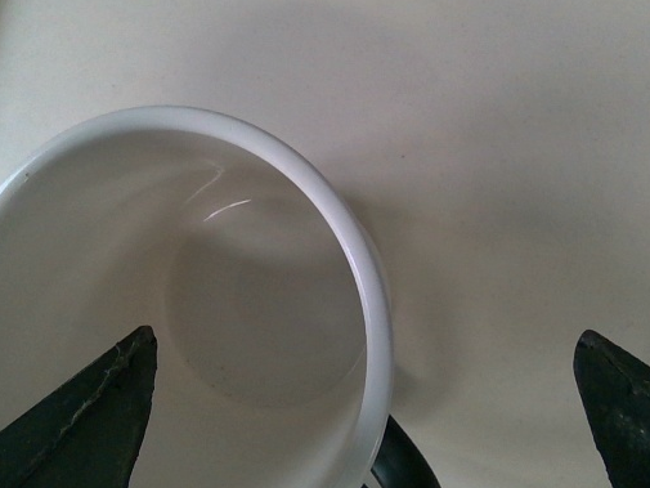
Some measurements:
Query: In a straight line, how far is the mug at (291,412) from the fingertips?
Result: 0.087m
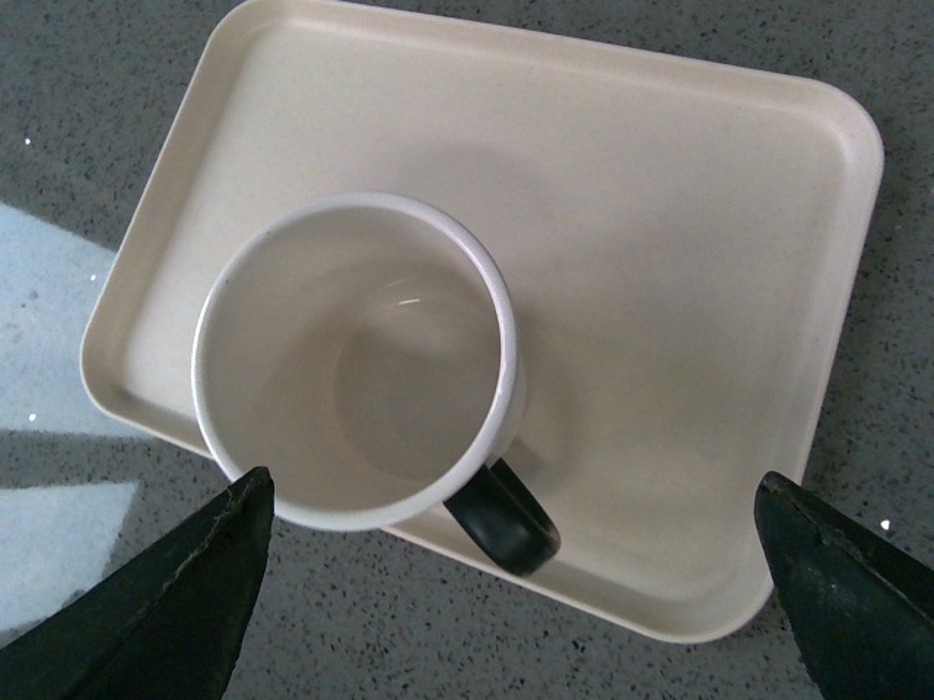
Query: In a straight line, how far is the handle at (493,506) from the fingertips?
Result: 0.063m
